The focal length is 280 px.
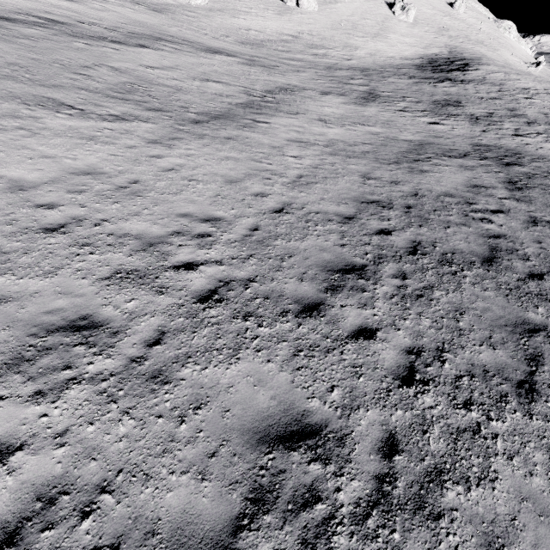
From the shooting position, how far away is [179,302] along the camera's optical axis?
5570 mm

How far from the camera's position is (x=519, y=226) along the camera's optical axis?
31.5 ft

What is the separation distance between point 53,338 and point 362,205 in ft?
29.6

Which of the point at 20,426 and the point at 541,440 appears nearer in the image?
the point at 20,426

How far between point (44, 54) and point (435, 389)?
74.4ft

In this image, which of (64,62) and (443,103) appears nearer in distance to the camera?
(64,62)

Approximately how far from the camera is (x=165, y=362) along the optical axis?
4605 mm

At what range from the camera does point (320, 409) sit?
431cm

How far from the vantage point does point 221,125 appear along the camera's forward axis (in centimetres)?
1333

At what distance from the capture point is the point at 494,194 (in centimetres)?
1142

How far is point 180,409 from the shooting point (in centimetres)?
409

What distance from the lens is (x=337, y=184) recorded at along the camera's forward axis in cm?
1058

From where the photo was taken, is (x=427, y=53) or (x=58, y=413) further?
(x=427, y=53)

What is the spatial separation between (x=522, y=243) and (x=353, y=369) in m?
8.04

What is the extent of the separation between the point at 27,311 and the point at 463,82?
47.2 metres

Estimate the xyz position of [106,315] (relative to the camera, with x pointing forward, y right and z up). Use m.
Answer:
(5.08, -3.12, -0.75)

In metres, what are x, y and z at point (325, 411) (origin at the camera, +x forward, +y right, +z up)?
(4.30, 0.79, -2.13)

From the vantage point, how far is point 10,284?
17.1 ft

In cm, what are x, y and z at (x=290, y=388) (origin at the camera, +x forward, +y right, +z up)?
(450, 25, -186)

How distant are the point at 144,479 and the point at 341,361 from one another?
338cm

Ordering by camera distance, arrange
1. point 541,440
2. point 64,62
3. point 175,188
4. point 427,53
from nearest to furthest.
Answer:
point 541,440, point 175,188, point 64,62, point 427,53

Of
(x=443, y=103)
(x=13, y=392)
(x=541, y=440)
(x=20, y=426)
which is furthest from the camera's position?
(x=443, y=103)

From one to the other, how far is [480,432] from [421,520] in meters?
1.75
